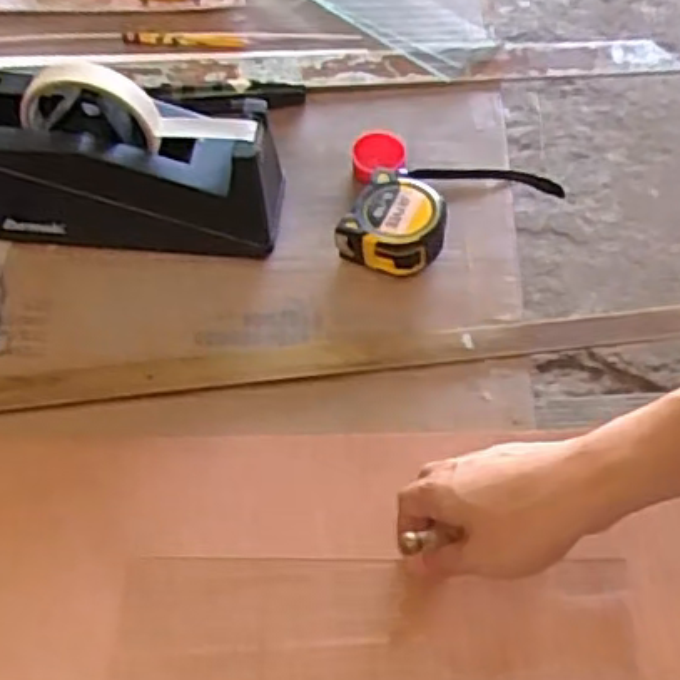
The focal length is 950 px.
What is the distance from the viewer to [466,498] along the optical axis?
0.456 meters

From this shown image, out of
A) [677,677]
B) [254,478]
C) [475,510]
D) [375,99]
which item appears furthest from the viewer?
[375,99]

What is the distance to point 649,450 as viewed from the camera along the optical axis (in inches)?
16.07

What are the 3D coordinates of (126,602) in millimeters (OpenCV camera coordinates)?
(-121, 149, 547)

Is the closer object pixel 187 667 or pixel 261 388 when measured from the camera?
pixel 187 667

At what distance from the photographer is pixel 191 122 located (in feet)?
2.059

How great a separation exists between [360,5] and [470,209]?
0.240m

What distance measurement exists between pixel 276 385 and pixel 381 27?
1.161 feet

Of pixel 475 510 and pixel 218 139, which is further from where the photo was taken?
pixel 218 139

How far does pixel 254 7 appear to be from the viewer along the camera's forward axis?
81.6 centimetres

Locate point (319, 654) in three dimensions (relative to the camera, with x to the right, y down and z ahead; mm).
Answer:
(-12, 186, 560)

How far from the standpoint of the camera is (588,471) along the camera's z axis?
0.417 m

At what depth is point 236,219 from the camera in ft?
2.112

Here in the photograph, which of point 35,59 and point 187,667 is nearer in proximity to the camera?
point 187,667

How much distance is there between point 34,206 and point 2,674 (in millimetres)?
300

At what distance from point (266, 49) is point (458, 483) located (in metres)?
0.472

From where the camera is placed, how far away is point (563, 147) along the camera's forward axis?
178.0 centimetres

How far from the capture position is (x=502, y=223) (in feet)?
2.287

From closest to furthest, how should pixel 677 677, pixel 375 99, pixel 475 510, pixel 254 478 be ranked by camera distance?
pixel 475 510
pixel 677 677
pixel 254 478
pixel 375 99

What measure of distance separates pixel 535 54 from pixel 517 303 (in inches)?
10.05

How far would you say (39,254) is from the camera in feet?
2.242

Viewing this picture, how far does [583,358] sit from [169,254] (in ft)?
0.975

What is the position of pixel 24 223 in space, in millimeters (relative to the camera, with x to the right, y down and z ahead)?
(-216, -80, 669)
